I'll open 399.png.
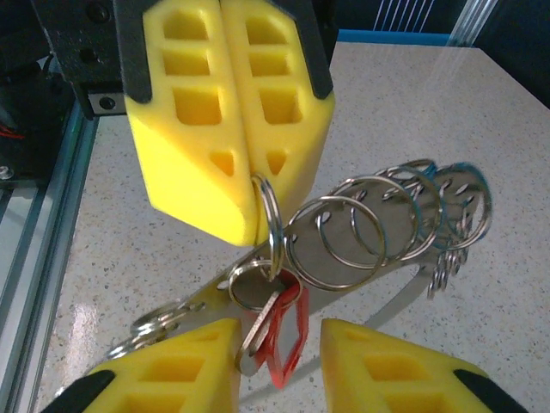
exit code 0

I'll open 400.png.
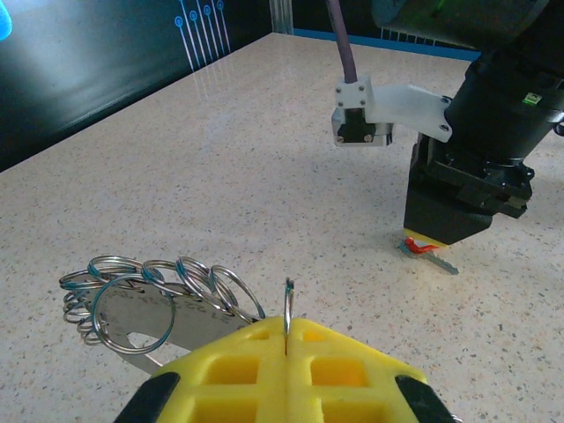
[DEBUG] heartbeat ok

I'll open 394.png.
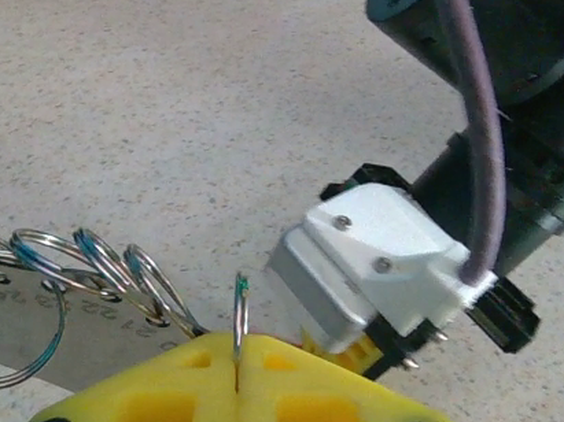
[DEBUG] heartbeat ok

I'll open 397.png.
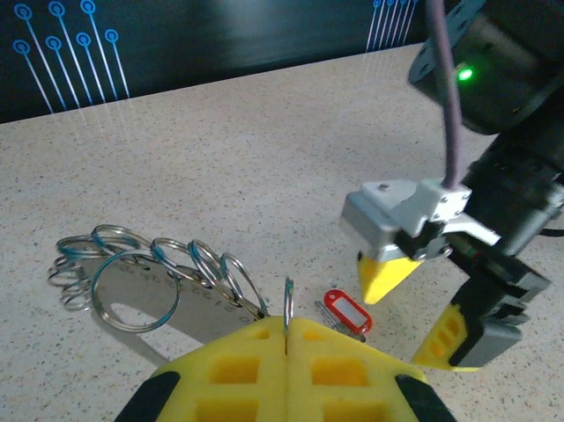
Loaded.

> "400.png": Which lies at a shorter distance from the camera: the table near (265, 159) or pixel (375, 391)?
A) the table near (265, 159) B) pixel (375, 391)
B
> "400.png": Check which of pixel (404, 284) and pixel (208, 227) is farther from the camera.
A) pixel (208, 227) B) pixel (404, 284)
A
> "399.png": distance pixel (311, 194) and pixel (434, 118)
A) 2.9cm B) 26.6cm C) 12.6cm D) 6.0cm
B
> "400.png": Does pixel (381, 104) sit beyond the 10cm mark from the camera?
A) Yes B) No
A
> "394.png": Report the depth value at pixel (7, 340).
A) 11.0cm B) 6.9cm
A
